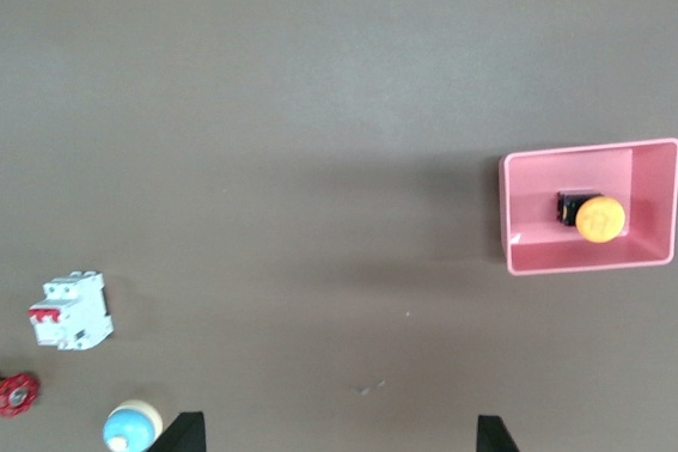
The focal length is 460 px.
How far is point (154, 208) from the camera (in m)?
0.501
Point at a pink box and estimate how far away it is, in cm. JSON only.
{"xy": [530, 215], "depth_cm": 47.3}
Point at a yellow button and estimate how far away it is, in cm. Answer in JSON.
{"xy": [598, 219], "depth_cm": 38.9}
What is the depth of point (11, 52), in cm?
46.6
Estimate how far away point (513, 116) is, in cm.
44.9
